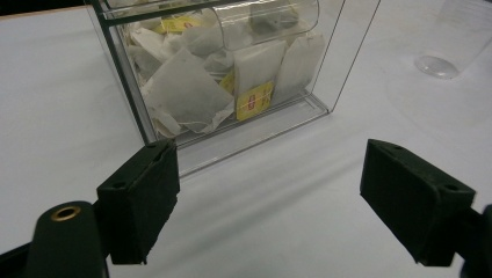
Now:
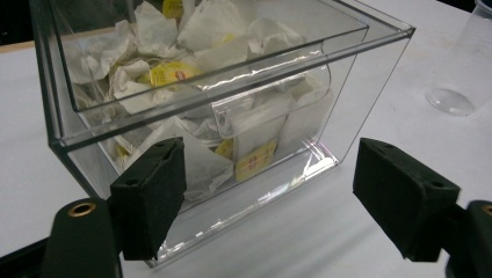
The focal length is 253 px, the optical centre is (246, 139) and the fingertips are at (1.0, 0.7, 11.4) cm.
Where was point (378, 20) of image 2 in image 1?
out of view
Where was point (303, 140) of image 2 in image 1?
[297, 88]
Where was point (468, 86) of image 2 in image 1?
[453, 54]
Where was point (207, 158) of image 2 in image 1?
[212, 88]
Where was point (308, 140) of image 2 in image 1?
[302, 89]
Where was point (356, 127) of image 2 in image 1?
[342, 79]
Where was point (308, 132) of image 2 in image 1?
[301, 81]
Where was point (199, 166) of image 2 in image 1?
[204, 95]
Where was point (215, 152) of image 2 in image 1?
[219, 84]
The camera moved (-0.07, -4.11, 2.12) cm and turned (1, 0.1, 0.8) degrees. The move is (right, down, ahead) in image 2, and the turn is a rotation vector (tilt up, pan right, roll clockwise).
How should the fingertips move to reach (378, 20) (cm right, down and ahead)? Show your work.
In image 1: out of view, so can't triangulate
Depth: about 13.2 cm
Right of the camera = (x - centre x) * depth / focal length = (378 - 246) * 13.2 / 253 = 6.9 cm
Down from the camera = (y - centre y) * depth / focal length = (20 - 139) * 13.2 / 253 = -6.2 cm
From the fingertips = (right, down, depth) - fingertips = (6.9, -6.2, 13.2) - (1.0, 0.7, 11.4) = (5.9, -6.9, 1.8) cm
Would the fingertips close on that exact spot? no
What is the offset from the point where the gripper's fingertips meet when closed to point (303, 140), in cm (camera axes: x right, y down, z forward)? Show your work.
In image 1: (297, 88)
Lens distortion: small
Corrected for the turn = (297, 88) rotated by (-1, -0.1, -0.8) degrees = (296, 92)
Shift in y = 92 - 140 = -48 px
Pixels from centre = 92 - 139 = -47 px
Depth = (focal length * move down - pixels from centre * move ahead) / shift = (253 * (-4.11) - (-47) * 2.12) / (-48) = (-1039.83 - (-99.64)) / (-48) = -940.19 / (-48) = 19.6 cm
Right of the camera = (x - centre x) * depth / focal length = (303 - 246) * 19.6 / 253 = 4.4 cm
Down from the camera = (y - centre y) * depth / focal length = (140 - 139) * 19.6 / 253 = 0.1 cm
From the fingertips = (right, down, depth) - fingertips = (4.4, 0.1, 19.6) - (1.0, 0.7, 11.4) = (3.4, -0.6, 8.2) cm
Would the fingertips close on that exact spot? no
